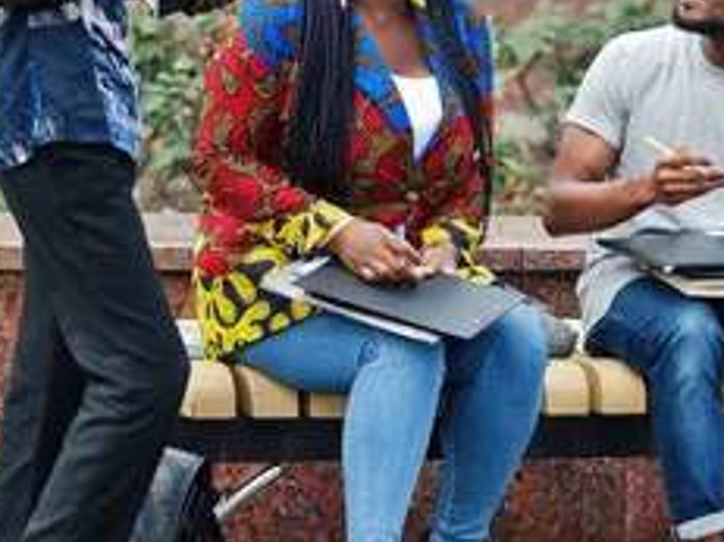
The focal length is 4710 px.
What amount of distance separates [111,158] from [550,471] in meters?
2.64

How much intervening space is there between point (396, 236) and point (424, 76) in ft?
1.26

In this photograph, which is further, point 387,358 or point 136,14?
point 136,14

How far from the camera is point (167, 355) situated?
344 inches

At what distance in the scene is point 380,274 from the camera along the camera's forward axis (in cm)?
908

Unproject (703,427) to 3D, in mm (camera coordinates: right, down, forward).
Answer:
(689, 316, 9484)

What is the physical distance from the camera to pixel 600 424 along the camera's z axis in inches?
384

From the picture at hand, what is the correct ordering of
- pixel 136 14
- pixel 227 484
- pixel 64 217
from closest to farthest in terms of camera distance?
pixel 64 217
pixel 227 484
pixel 136 14

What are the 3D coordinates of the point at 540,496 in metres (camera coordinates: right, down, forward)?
(0.42, 0.53, 11.00)

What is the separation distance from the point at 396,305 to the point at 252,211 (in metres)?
0.39

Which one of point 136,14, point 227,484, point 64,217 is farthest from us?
point 136,14

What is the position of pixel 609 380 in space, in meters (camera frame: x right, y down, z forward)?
(0.51, 0.23, 9.68)

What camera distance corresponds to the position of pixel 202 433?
940 centimetres

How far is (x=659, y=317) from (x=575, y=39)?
14.9ft

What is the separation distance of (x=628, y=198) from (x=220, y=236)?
2.74ft

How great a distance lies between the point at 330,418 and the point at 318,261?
358 mm

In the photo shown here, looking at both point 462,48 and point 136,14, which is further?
point 136,14

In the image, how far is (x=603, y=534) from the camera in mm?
11092

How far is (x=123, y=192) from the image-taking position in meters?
8.64

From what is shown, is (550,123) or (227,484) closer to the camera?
(227,484)

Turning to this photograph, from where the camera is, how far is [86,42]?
8.51 meters

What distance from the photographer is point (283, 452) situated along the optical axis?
31.0 feet

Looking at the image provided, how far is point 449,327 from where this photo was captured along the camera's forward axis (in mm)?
9003
